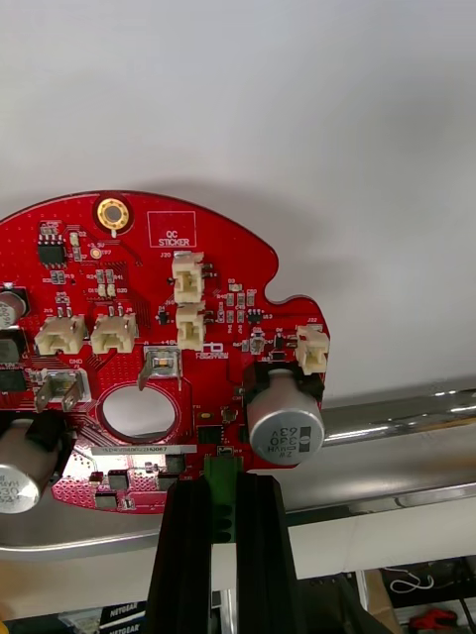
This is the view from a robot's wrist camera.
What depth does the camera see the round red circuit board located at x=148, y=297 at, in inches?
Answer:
3.6 inches
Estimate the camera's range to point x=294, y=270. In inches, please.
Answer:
4.6 inches
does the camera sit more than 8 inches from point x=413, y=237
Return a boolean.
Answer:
False
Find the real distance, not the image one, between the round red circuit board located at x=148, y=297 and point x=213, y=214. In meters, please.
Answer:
0.025 meters
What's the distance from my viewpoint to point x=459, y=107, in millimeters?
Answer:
94 millimeters
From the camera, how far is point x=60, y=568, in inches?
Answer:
8.3 inches
